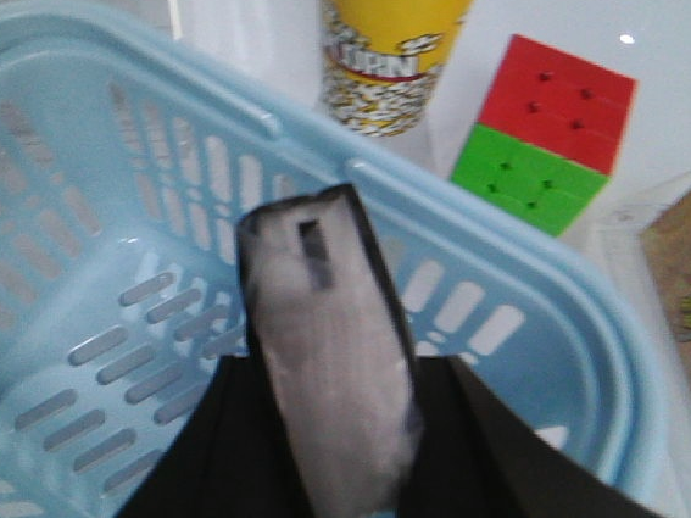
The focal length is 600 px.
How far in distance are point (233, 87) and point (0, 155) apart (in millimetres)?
123

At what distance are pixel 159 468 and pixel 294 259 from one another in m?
0.035

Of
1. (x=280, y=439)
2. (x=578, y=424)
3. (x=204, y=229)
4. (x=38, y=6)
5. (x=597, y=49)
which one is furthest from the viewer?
(x=597, y=49)

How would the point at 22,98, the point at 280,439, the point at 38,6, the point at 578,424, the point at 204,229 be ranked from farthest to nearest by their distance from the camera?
the point at 204,229 > the point at 22,98 > the point at 38,6 > the point at 578,424 > the point at 280,439

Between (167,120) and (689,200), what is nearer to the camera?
(167,120)

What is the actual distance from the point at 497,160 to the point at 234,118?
0.671 feet

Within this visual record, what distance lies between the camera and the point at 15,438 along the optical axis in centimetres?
34.5

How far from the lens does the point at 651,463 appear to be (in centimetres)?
20.6

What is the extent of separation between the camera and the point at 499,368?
0.959 ft

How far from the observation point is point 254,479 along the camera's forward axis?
8.3 cm

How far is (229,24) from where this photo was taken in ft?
1.663

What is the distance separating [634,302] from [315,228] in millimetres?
401

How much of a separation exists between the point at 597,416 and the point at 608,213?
0.894ft

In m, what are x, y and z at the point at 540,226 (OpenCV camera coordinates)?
(0.141, -0.024, 0.438)

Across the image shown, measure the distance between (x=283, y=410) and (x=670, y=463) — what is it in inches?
15.33

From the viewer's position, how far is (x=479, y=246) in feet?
0.790

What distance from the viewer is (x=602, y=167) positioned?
1.224 feet

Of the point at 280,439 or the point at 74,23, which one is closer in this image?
the point at 280,439

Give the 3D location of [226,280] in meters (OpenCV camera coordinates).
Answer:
(-0.080, 0.015, 0.402)

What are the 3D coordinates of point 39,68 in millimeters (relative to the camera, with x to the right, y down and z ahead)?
(-138, -86, 267)

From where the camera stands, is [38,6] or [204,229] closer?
[38,6]

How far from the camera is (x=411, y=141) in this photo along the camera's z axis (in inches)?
18.81

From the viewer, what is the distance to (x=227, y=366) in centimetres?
10.9
